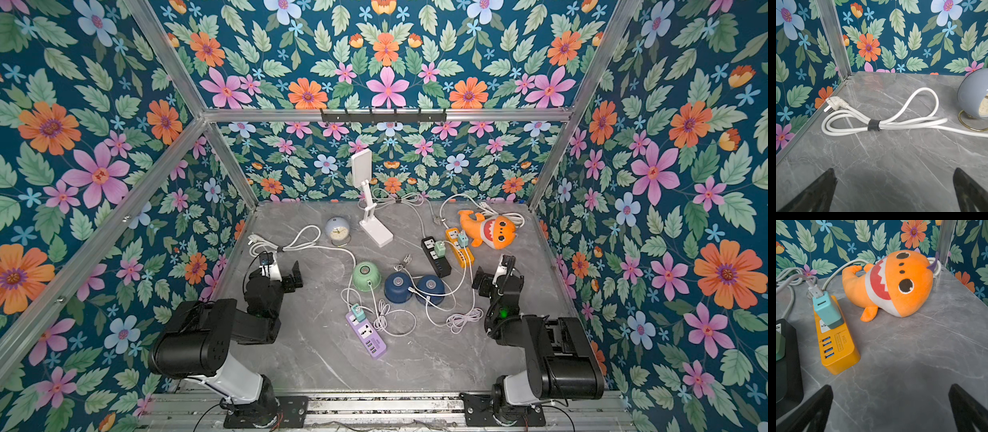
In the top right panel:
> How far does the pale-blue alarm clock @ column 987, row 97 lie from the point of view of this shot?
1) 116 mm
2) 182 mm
2
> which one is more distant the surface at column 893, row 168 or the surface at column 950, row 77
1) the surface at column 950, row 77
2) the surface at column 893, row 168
1
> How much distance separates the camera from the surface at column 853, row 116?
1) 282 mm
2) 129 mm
1
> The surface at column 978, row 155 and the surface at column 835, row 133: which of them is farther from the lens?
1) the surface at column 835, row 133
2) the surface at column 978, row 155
1
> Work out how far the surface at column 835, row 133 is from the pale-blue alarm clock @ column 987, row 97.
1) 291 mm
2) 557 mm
1
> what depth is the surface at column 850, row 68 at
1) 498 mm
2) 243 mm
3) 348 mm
1
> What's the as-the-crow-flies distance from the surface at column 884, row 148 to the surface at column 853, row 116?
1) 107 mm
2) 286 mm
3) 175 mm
1
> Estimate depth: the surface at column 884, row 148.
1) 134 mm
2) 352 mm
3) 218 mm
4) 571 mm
3
